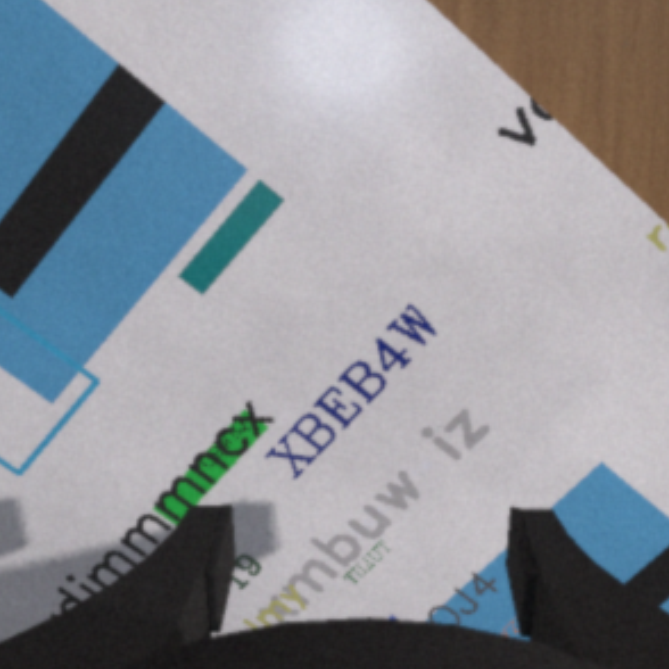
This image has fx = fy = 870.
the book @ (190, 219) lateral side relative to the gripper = left
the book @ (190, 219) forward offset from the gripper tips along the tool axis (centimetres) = 3.1
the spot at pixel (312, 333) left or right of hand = left
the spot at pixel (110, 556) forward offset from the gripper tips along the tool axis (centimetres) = 2.7
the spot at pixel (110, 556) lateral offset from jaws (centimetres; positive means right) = -5.2
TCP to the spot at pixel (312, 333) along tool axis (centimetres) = 3.0
